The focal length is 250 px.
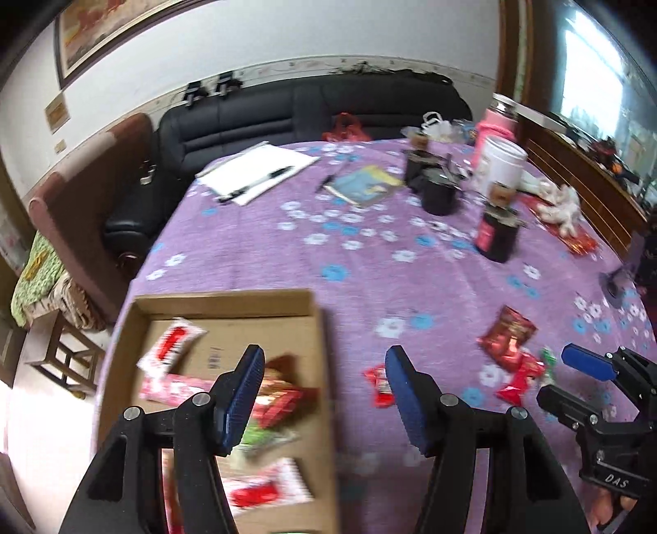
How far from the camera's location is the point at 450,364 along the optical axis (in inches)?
8.00

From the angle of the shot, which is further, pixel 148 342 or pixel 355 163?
pixel 355 163

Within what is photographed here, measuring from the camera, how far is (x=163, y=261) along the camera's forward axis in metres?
0.302

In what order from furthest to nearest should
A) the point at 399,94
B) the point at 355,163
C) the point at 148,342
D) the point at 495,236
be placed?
1. the point at 399,94
2. the point at 355,163
3. the point at 495,236
4. the point at 148,342

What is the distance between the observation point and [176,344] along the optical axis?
0.679 ft

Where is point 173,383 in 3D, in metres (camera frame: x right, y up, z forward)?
(-0.132, -0.087, 0.180)

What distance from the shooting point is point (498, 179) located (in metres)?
0.330

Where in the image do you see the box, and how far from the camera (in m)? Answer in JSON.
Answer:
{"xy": [316, 329], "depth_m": 0.199}

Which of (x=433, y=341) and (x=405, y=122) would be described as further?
(x=405, y=122)

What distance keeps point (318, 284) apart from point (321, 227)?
0.322ft

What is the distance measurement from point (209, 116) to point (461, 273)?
54.40 inches

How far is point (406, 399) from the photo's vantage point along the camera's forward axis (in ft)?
0.272

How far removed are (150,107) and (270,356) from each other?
182.2 cm

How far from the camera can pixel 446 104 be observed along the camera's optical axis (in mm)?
1055

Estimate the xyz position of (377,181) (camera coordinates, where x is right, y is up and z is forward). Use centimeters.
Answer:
(8.8, 16.8, 38.9)

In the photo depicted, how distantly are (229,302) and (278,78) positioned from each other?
58.82 inches

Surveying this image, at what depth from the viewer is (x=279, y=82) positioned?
1.044 m

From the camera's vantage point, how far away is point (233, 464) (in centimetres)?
15.3

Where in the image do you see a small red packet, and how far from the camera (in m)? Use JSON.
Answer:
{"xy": [380, 384], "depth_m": 0.197}

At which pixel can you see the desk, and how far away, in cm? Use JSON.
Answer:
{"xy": [370, 255], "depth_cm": 29.2}
